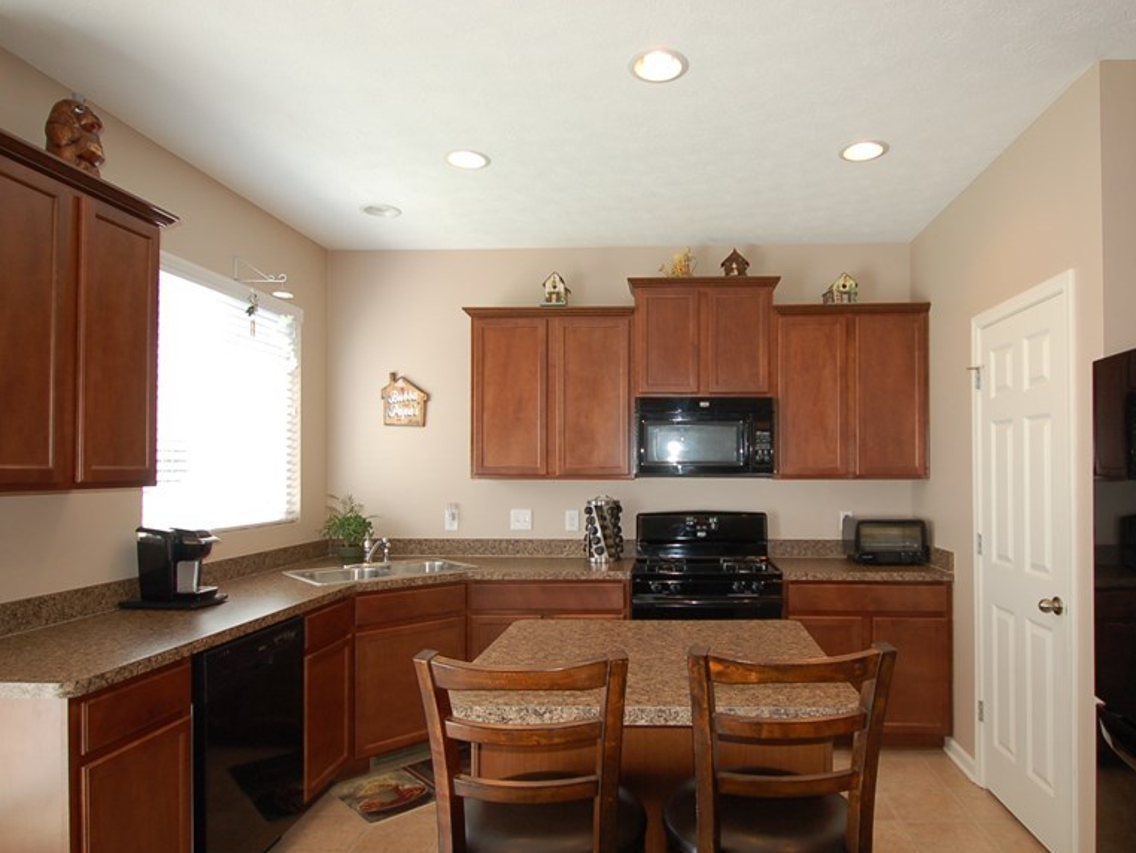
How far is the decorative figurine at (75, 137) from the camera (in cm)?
216.5
